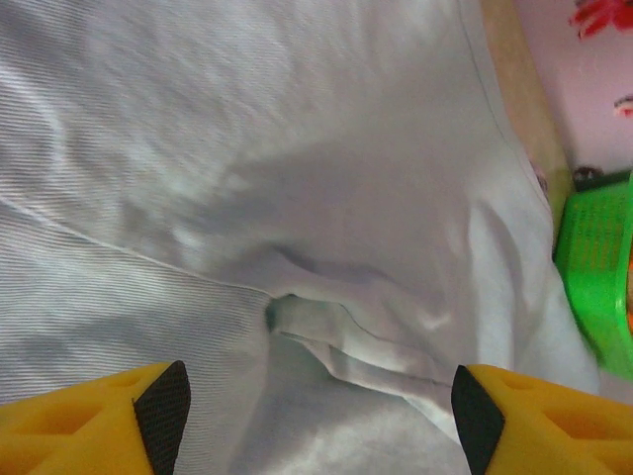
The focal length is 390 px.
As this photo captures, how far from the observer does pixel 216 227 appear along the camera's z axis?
0.588ft

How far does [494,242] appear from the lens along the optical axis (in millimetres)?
437

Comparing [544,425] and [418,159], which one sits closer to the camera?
[544,425]

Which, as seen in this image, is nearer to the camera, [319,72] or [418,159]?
[319,72]

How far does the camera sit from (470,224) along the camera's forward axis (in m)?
0.407

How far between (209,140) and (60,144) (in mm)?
55

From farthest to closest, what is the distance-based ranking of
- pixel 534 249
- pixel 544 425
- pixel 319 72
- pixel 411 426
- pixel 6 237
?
pixel 534 249 → pixel 411 426 → pixel 319 72 → pixel 6 237 → pixel 544 425

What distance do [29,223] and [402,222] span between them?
253 millimetres

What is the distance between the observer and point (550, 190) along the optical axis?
59.1cm

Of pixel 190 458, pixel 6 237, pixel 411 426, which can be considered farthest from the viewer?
pixel 411 426

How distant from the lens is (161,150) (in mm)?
157

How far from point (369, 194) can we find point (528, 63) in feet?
1.291

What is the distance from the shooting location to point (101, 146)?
143mm

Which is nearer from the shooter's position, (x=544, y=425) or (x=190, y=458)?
(x=544, y=425)

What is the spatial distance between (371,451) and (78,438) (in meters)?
0.278

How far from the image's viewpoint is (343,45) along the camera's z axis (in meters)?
0.215

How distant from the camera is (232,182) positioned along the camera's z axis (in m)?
0.183

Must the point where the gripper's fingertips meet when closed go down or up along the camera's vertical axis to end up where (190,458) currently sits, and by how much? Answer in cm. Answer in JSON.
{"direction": "down", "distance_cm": 6.5}

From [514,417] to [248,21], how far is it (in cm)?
18.0

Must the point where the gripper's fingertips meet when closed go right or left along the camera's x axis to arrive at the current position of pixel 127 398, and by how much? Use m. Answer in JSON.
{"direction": "left", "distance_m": 0.036}

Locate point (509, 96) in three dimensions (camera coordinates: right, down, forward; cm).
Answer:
(23.9, -17.4, 47.7)

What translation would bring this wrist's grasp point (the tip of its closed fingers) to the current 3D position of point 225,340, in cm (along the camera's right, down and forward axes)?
(-4.2, 1.7, 7.9)

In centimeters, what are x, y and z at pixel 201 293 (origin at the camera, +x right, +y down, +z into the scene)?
(-5.1, 2.5, 17.3)

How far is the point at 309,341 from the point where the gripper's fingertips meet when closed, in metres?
0.131

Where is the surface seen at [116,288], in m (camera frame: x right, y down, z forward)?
(-0.083, 0.021, 0.160)

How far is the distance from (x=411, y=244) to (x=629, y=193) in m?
0.437

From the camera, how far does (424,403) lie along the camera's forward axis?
32.5 cm
